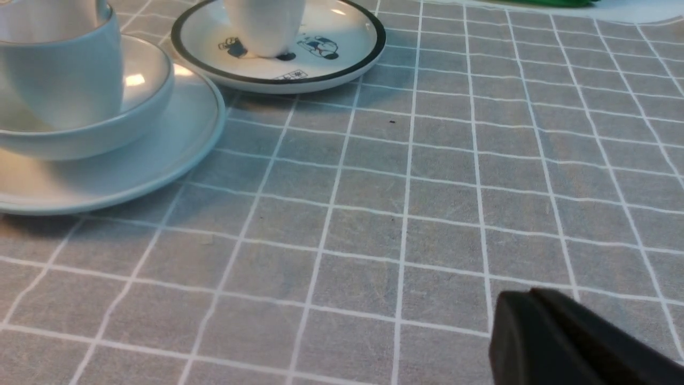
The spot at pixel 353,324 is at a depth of 9 inches.
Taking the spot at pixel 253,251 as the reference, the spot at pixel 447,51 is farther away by 7 inches.
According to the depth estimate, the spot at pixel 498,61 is 17 inches from the camera.
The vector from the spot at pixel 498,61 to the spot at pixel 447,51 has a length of 2 inches.
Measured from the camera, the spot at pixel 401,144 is 14 inches away.
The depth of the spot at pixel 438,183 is 13 inches.
